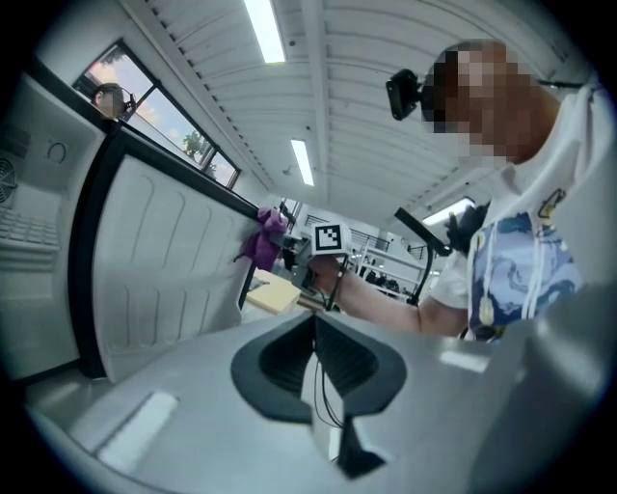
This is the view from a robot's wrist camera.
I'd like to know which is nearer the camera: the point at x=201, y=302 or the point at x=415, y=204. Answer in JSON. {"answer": "point at x=201, y=302"}
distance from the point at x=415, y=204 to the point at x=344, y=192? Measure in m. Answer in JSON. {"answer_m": 1.52}
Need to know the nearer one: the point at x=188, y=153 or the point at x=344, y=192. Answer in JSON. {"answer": "point at x=188, y=153"}
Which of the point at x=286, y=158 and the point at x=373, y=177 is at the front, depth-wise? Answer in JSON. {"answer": "point at x=373, y=177"}
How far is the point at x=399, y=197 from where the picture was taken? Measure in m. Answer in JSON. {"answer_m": 2.53}
